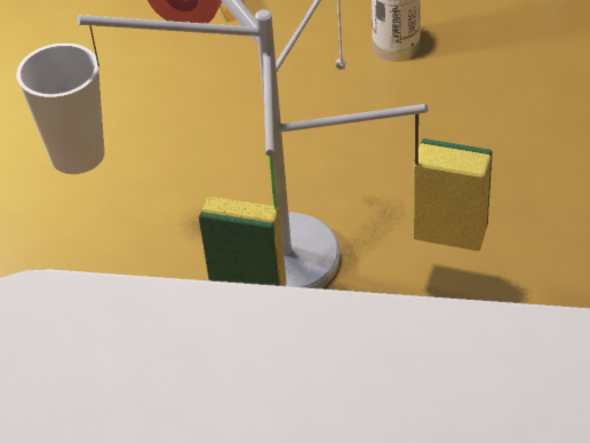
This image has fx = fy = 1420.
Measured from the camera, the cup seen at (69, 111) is 4 feet away.
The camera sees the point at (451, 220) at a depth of 4 feet.
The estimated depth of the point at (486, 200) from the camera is 4 feet.
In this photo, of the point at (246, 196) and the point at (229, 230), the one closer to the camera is the point at (229, 230).
